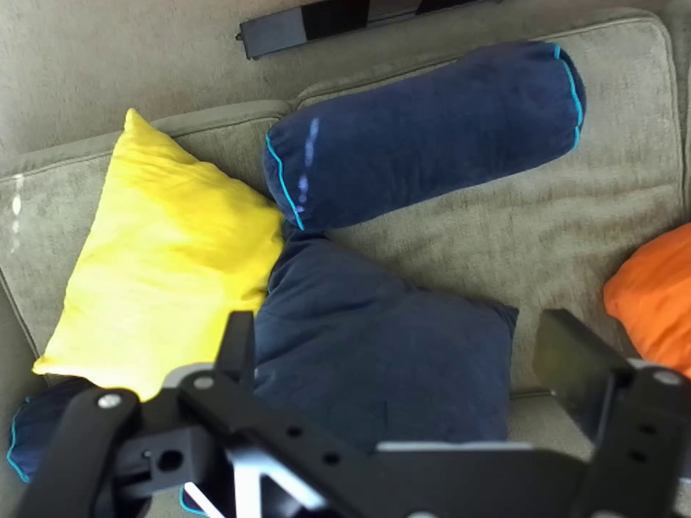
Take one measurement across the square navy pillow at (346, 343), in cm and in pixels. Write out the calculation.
Real size: about 36.0 cm
Endpoints: (259, 310), (507, 406)
Size in pixels = sqrt((507 - 259)^2 + (406 - 310)^2) = 266 px
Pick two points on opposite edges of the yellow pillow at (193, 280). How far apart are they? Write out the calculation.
Real size: about 28.3 cm
Endpoints: (86, 241), (258, 305)
Size in pixels = sqrt((258 - 86)^2 + (305 - 241)^2) = 184 px
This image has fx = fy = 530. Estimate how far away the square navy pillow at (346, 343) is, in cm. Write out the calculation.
Depth = focal length * real size / size in pixels = 530 * 36.0 / 266 = 71.7 cm
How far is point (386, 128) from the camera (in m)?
0.674
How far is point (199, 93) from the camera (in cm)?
125.5
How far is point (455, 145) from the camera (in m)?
0.676
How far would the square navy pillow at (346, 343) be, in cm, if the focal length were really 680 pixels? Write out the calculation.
Depth = focal length * real size / size in pixels = 680 * 36.0 / 266 = 92.0 cm
